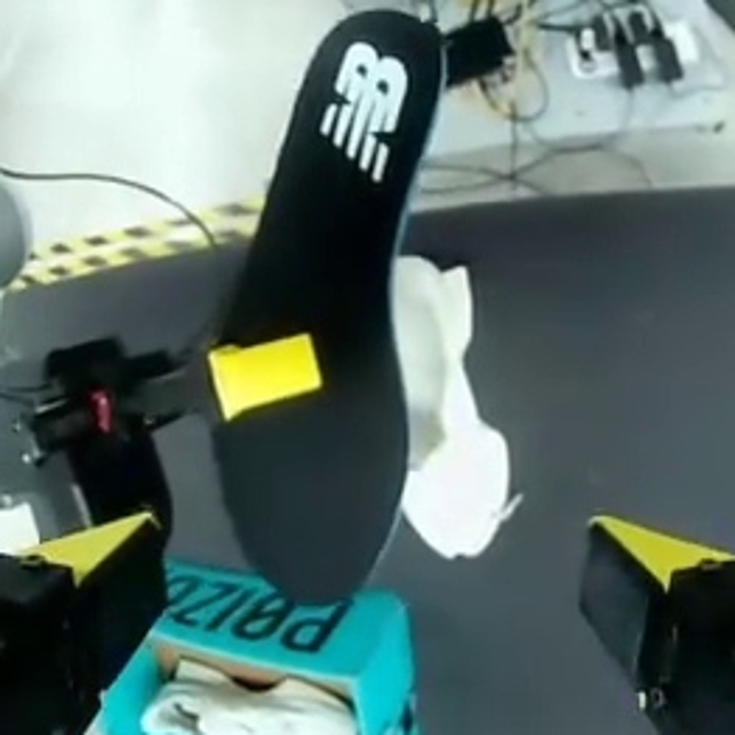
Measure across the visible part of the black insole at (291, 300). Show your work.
Actual size ≈ 6.6 cm
Edges: (232, 295), (391, 311)
Size in pixels = sqrt((391 - 232)^2 + (311 - 295)^2) = 160 px
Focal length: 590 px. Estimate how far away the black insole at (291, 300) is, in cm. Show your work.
Distance from the camera = focal length * actual size / size in pixels = 590 * 6.6 / 160 = 24.3 cm
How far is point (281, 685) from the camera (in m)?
0.644
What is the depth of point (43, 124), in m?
1.743
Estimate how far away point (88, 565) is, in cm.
8.0
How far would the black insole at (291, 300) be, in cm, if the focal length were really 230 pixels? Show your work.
Distance from the camera = focal length * actual size / size in pixels = 230 * 6.6 / 160 = 9.5 cm
